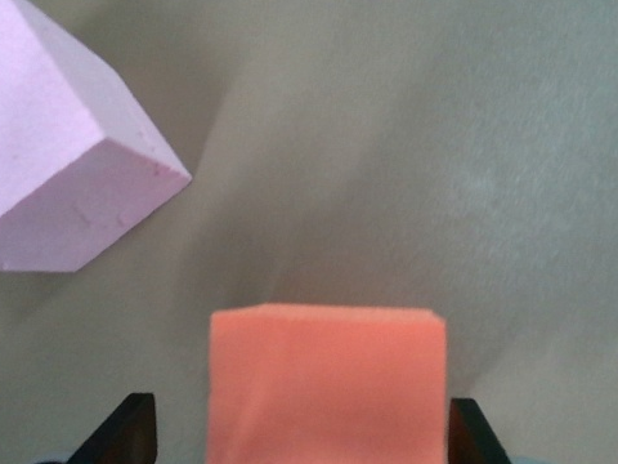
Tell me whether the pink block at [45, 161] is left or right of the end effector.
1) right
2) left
2
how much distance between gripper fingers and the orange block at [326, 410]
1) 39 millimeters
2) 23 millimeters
1
